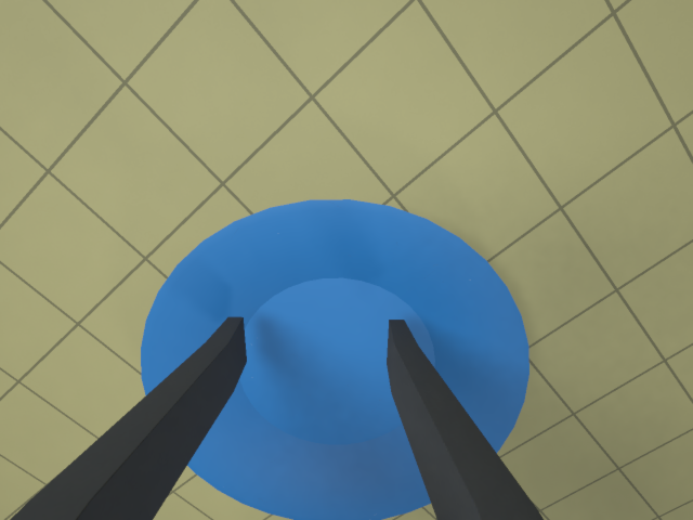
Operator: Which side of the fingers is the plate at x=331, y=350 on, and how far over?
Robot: 0.5 cm to the right
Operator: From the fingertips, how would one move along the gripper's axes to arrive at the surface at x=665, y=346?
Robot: 13.8 cm to the right / 1.3 cm down / 1.8 cm forward
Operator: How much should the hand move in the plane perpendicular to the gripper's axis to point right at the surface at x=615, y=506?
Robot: 14.0 cm to the right / 10.2 cm down
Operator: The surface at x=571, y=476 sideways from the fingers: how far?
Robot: 11.5 cm to the right
